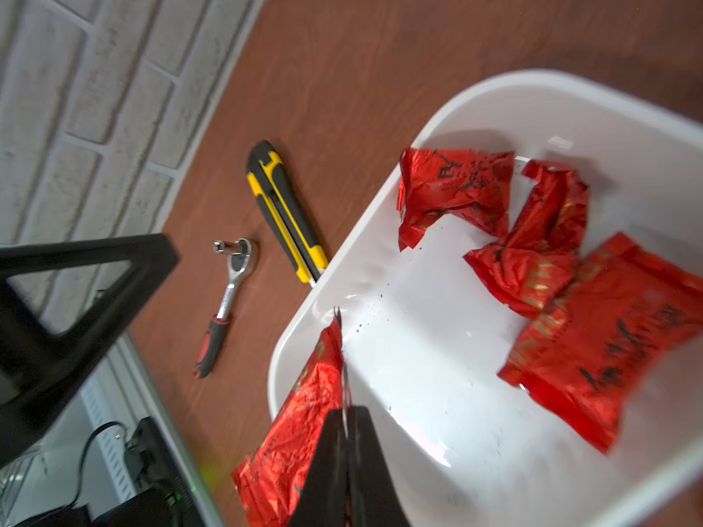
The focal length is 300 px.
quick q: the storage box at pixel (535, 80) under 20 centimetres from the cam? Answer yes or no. yes
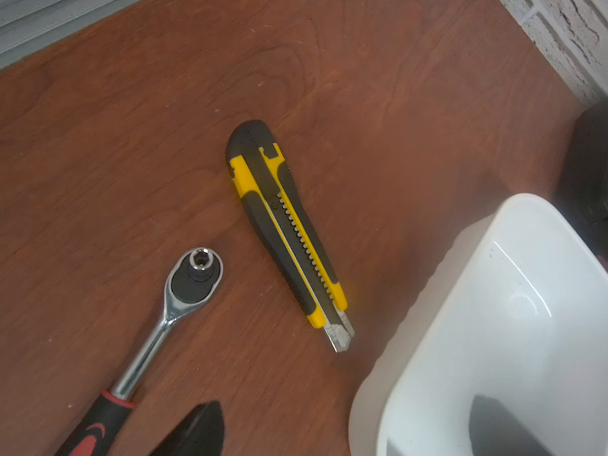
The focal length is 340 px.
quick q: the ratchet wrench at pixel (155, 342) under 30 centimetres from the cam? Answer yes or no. yes
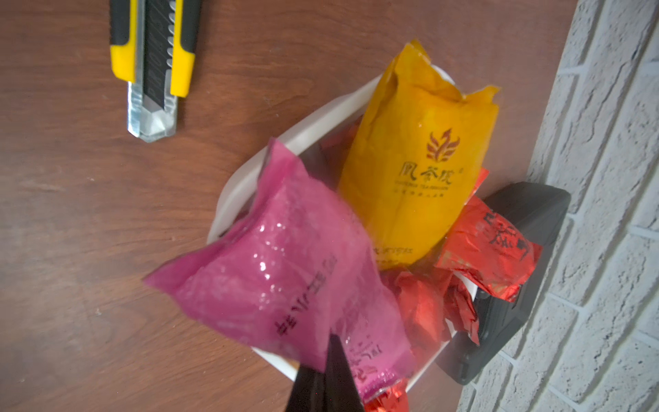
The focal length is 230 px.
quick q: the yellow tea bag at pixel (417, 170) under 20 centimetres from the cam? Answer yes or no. yes
